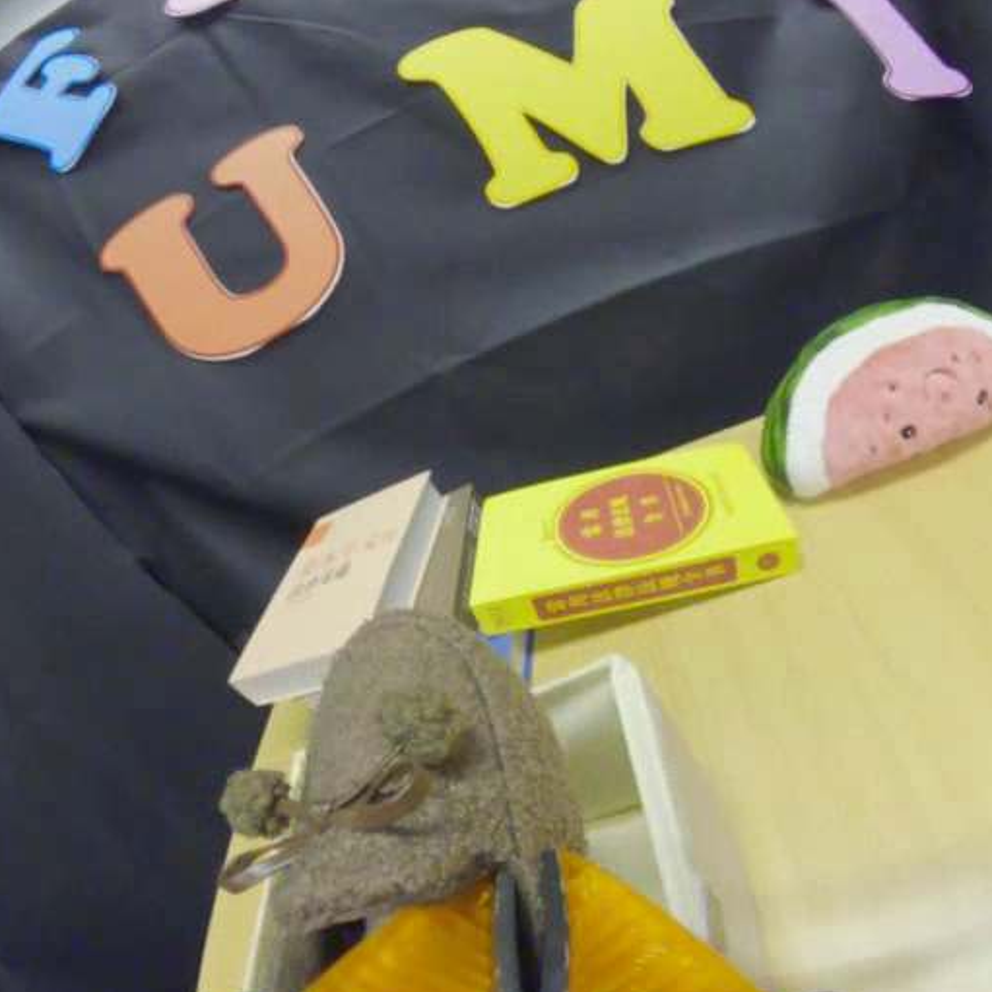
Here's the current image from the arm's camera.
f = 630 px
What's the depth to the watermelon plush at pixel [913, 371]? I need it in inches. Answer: Looks like 18.0 inches.
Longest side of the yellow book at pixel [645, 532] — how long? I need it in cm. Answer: Best guess, 27.3 centimetres.
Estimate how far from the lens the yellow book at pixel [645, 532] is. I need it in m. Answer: Depth: 0.524 metres.
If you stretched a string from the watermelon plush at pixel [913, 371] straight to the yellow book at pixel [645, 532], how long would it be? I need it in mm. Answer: Looks like 299 millimetres.
